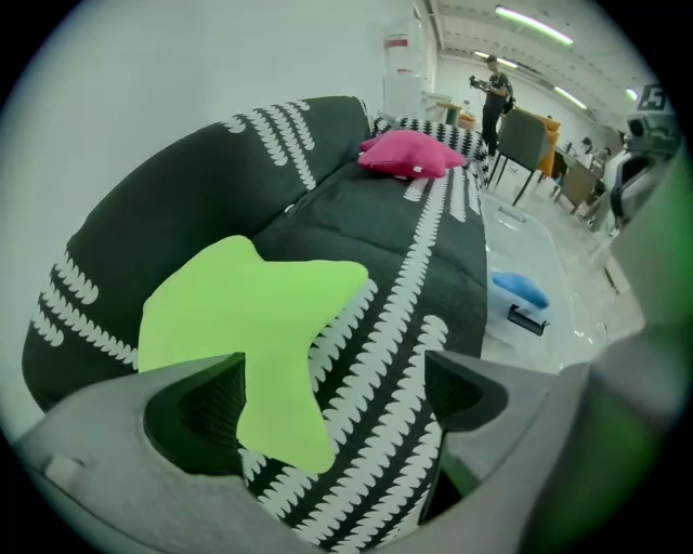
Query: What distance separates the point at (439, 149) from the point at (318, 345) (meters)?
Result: 0.647 meters
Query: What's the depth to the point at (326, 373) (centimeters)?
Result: 19.9 centimeters
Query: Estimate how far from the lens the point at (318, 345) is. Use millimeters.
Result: 222 millimeters
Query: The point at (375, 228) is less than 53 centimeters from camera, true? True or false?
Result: true
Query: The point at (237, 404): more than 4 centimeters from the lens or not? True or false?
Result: true
